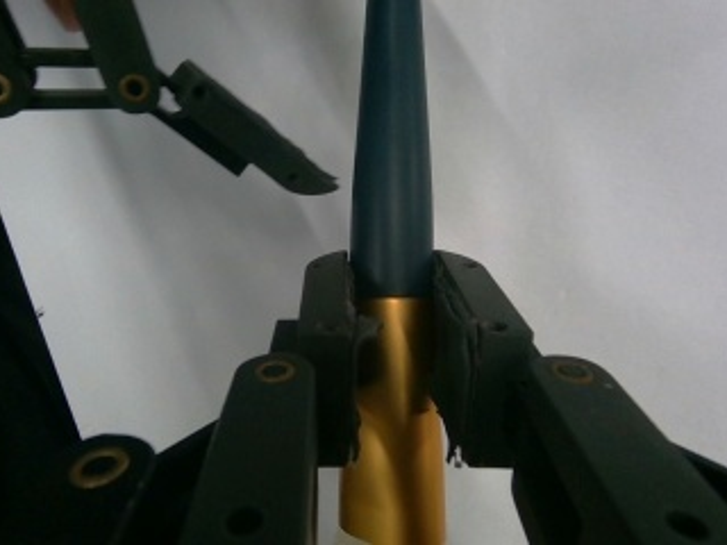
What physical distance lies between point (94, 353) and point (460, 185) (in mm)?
148

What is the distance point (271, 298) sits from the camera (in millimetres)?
175

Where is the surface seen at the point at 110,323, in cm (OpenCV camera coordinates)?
(-9.5, 1.9, 18.1)

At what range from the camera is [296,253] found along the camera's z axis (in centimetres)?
17.5

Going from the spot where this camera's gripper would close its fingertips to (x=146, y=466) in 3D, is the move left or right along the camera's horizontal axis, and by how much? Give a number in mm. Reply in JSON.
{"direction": "left", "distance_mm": 31}

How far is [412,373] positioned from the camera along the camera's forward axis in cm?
9.1

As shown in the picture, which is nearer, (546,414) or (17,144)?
(546,414)

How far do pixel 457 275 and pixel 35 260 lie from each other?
0.17 meters

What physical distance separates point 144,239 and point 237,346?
2.14 inches

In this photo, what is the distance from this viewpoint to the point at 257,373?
2.81 inches

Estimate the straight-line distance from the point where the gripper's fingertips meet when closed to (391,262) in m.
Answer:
0.02

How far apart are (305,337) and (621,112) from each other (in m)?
0.14

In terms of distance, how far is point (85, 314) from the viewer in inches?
7.19

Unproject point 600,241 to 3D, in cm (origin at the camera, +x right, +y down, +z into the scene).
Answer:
(7.7, -1.0, 16.3)

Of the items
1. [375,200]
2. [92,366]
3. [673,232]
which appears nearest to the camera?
[375,200]

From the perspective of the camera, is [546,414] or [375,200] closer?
[546,414]

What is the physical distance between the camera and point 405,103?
9.9 centimetres

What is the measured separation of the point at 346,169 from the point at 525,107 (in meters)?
0.06

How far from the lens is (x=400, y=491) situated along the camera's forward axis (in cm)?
8.7

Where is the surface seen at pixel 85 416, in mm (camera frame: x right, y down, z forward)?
(-104, 54, 180)

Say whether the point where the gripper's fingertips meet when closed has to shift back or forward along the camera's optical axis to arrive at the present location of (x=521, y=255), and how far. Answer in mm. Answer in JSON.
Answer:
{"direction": "forward", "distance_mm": 53}

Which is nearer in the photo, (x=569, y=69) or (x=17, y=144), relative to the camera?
(x=569, y=69)

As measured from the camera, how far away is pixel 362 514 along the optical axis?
88 millimetres

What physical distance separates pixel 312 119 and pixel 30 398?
0.540 ft

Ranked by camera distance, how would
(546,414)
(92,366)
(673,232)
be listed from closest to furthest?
1. (546,414)
2. (673,232)
3. (92,366)

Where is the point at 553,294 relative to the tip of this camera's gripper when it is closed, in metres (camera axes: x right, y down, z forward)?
(0.058, -0.001, 0.051)

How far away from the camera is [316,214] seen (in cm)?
17.5
